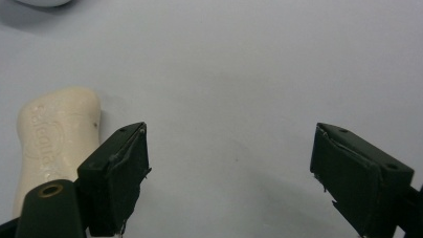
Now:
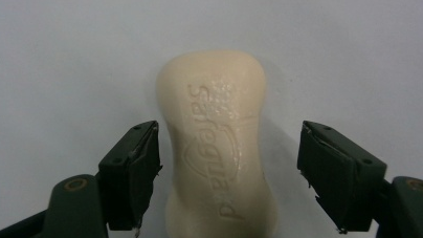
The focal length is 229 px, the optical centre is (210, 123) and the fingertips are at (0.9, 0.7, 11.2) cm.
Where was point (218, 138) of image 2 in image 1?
[49, 131]
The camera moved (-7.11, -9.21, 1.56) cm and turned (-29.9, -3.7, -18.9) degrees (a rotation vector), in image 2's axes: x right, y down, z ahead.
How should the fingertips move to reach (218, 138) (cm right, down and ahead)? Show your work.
In image 1: (49, 131)
Lens distortion: small
Corrected for the turn = (49, 131) rotated by (29.9, 3.7, 18.9) degrees = (70, -56)
Shift in y = -56 - 138 = -194 px
Pixels from centre = -56 - 123 = -179 px
Depth = (focal length · move down - pixels from centre · move ahead) / shift = (229 · (-9.21) - (-179) · 1.56) / (-194) = (-2109.09 - (-279.24)) / (-194) = -1829.85 / (-194) = 9.4 cm
Right of the camera = (x - centre x) · depth / focal length = (218 - 210) · 9.4 / 229 = 0.3 cm
Down from the camera = (y - centre y) · depth / focal length = (138 - 123) · 9.4 / 229 = 0.6 cm
Offset = (right, down, depth) - fingertips = (0.3, 0.6, 9.4) - (0.9, 0.7, 11.2) = (-0.6, -0.1, -1.8) cm
Between the fingers? yes
